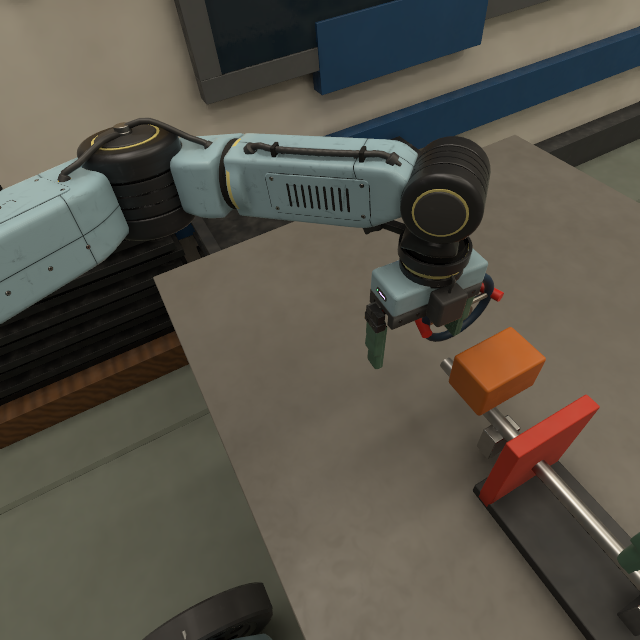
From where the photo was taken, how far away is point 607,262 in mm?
880

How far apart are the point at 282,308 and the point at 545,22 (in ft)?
6.224

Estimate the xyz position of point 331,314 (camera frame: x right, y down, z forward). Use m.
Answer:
(0.022, -0.010, 0.852)

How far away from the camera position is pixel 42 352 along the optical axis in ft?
5.120

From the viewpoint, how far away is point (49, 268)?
0.371 metres

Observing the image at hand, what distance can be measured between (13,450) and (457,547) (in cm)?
172.0

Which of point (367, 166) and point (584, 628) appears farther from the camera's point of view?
point (584, 628)

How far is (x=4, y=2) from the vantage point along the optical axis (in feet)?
3.563

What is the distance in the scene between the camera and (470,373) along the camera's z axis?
526mm

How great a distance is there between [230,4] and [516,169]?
911mm

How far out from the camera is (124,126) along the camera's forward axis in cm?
41.7

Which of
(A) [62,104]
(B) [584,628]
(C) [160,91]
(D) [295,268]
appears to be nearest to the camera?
(B) [584,628]

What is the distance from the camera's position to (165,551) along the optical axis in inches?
55.30

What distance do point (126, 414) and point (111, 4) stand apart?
1.326 meters

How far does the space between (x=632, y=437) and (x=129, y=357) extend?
1.616m

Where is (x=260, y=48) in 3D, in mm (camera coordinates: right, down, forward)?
(-182, -831, 1382)

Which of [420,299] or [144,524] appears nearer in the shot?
[420,299]

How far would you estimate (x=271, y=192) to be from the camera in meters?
0.419

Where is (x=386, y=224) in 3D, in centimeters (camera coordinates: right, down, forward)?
(6.9, -10.0, 47.1)

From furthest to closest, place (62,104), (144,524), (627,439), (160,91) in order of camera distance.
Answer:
(144,524), (160,91), (62,104), (627,439)

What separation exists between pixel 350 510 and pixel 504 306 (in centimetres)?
46.3

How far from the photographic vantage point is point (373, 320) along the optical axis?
18.69 inches

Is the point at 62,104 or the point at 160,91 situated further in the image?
the point at 160,91
